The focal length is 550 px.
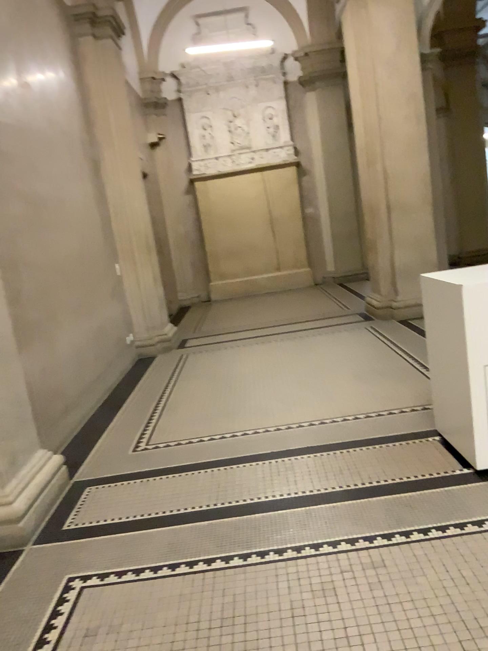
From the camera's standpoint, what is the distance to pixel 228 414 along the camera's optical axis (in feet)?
14.1

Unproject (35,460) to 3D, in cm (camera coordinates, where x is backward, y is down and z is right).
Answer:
(-318, 80, -122)

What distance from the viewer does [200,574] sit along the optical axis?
232 centimetres

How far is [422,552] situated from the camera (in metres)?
2.24

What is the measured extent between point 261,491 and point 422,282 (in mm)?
1452

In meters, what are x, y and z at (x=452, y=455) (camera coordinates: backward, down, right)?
(-3.02, 0.73, 1.15)

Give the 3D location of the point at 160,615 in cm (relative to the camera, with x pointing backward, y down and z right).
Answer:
(-212, 114, -33)

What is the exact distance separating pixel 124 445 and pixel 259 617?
215cm

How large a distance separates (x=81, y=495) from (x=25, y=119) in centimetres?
295

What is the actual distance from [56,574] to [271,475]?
49.4 inches

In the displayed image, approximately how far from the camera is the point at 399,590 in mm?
2055

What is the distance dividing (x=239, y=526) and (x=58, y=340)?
2.47 m

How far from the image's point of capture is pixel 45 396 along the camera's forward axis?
4.03 meters

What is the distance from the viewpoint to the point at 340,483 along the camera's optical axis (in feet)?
9.80

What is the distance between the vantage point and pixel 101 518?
9.63 feet

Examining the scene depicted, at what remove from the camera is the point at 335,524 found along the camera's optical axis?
8.29ft

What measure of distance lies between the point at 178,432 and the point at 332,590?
84.1 inches

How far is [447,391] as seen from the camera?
3.02 m
